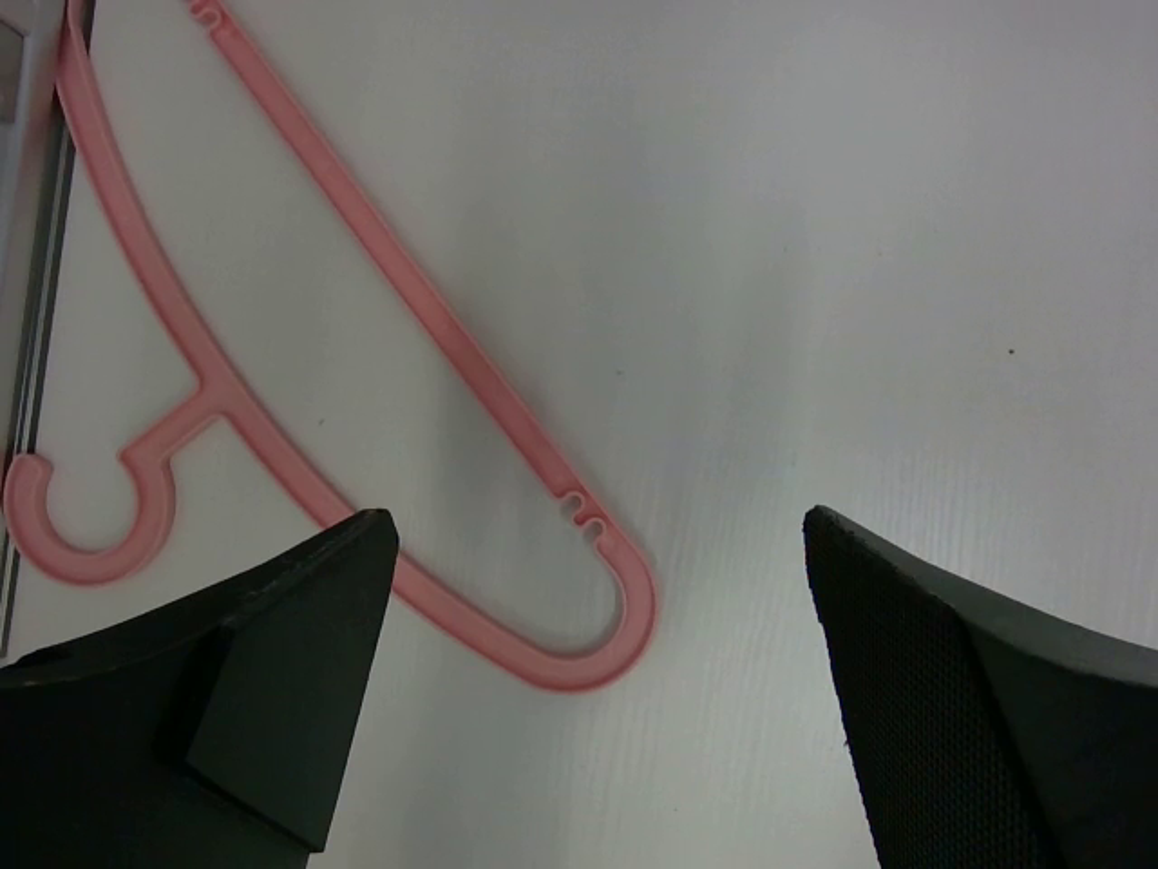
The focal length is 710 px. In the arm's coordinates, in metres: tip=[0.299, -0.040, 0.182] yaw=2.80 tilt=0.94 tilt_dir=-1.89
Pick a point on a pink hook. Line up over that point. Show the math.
Pink hook: at (223, 393)
Where the gripper would land: (608, 504)
Gap right in the image: about -0.177 m
Gap up in the image: about 0.051 m
Image right, in the arm's axes = (cos(yaw), sin(yaw)) = (cos(2.80), sin(2.80)) = (-0.942, 0.335)
Image up, in the arm's axes = (-sin(yaw), cos(yaw)) = (-0.335, -0.942)
Move = gap right * image right + gap up * image up = -0.177 * (-0.942, 0.335) + 0.051 * (-0.335, -0.942) = (0.150, -0.107) m
Goal = tip + move = (0.299, -0.040) + (0.150, -0.107) = (0.449, -0.147) m
Distance to move = sqrt(0.150^2 + (-0.107)^2) = 0.184 m
Already lined up (within 0.02 m)? 0.184 >= 0.02, so no
